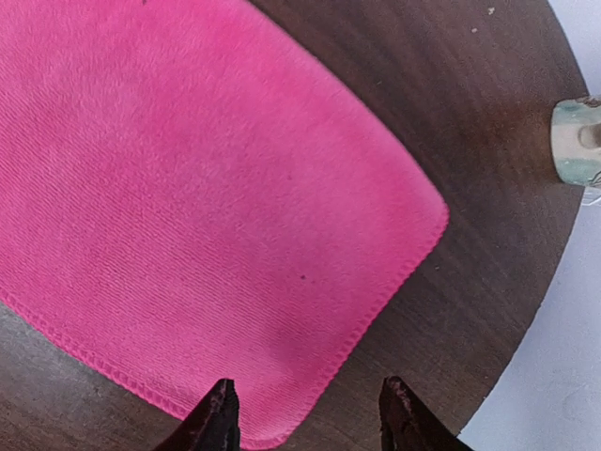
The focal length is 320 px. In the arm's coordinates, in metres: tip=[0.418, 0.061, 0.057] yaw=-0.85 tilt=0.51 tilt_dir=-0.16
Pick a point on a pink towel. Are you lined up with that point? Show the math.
Pink towel: at (213, 218)
Going straight down, the gripper lands at: (276, 350)
Error right in the picture ≈ -0.021 m
Error up in the picture ≈ 0.055 m
Picture right, in the arm's axes = (cos(yaw), sin(yaw)) = (cos(-0.85), sin(-0.85)) = (0.660, -0.751)
Picture up, in the arm's axes = (-sin(yaw), cos(yaw)) = (0.751, 0.660)
Move = error right · picture right + error up · picture up = -0.021 · (0.660, -0.751) + 0.055 · (0.751, 0.660) = (0.027, 0.052) m
Target = tip + move = (0.418, 0.061) + (0.027, 0.052) = (0.445, 0.113) m
Length of the move = √(0.027² + 0.052²) = 0.059 m
Lined up (within 0.02 m)? 0.059 ≥ 0.02, so no
